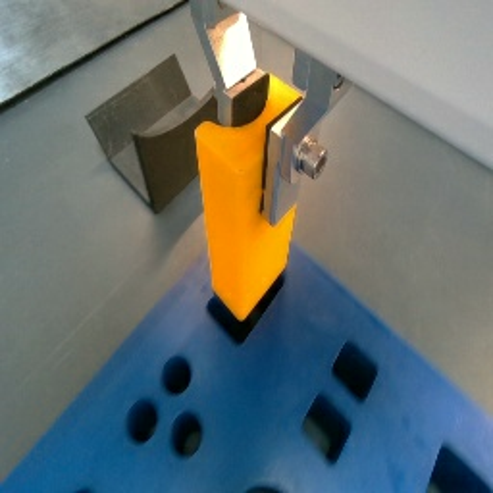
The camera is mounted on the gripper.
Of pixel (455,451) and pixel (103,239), pixel (103,239) is lower.
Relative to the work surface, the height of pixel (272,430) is 4.9 cm.
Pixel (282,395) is 4.9 cm above the work surface.
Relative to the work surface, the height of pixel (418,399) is 4.9 cm.
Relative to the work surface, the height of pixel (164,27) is 0.0 cm.
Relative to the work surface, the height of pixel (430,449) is 4.9 cm.
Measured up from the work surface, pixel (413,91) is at 19.3 cm.
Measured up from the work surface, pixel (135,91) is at 3.2 cm.
